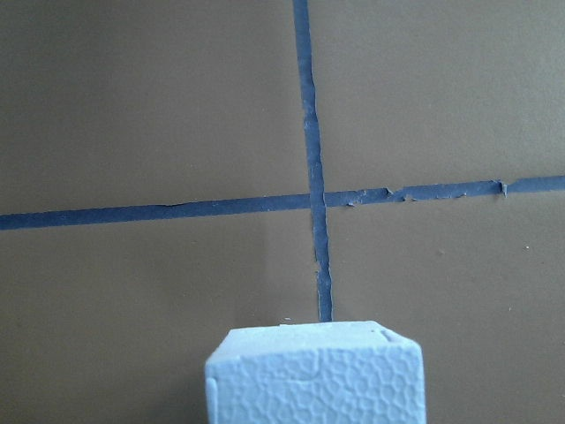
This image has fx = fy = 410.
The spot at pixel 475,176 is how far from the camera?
11.0 inches
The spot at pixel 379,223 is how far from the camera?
10.8 inches
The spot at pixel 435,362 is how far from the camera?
10.8 inches
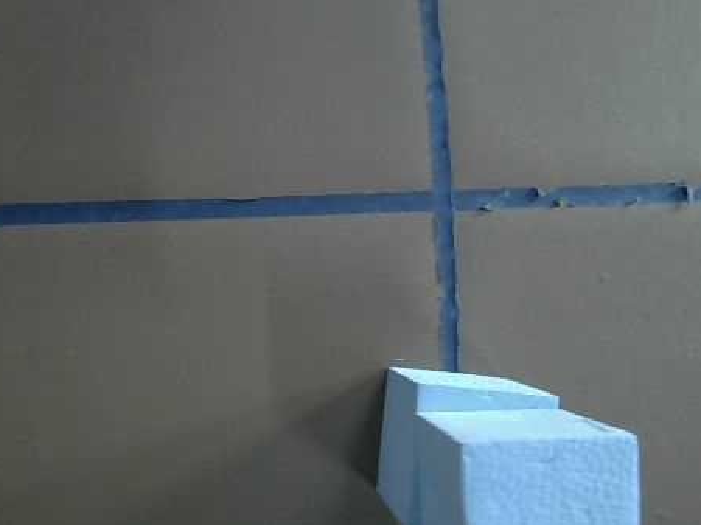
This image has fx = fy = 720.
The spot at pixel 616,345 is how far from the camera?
14.6 inches
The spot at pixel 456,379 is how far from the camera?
12.7 inches
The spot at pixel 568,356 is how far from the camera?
14.4 inches
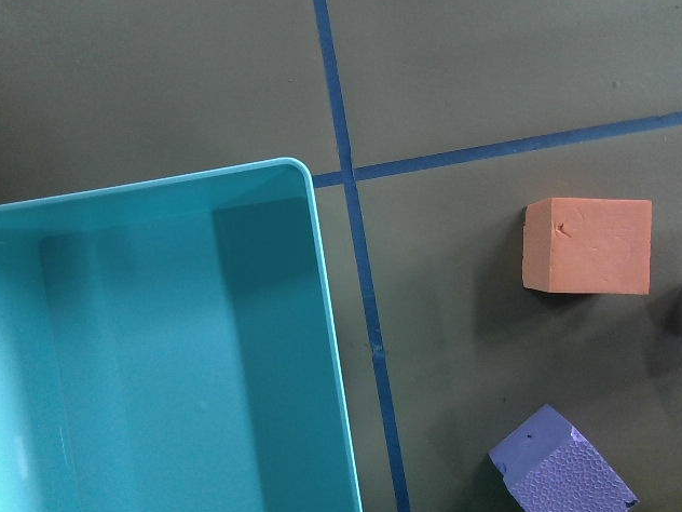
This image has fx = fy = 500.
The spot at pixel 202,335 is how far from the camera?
15.3 inches
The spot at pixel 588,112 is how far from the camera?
14.8 inches
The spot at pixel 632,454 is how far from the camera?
14.9 inches
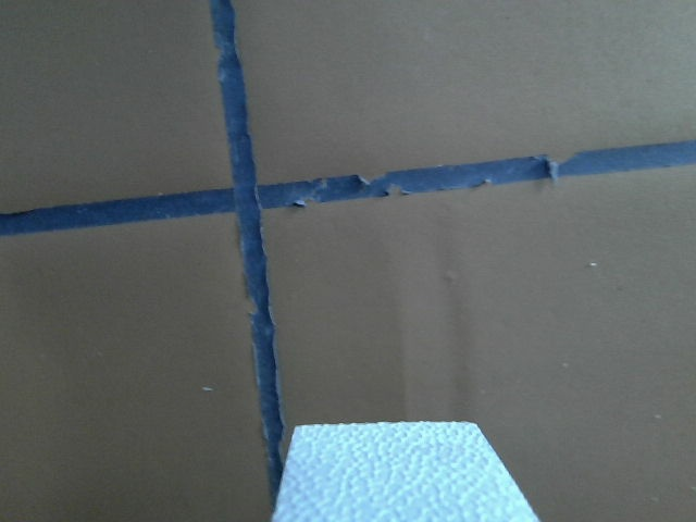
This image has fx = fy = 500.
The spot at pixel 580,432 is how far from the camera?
8.4 inches
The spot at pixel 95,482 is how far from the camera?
8.3 inches
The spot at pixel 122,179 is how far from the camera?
8.1 inches
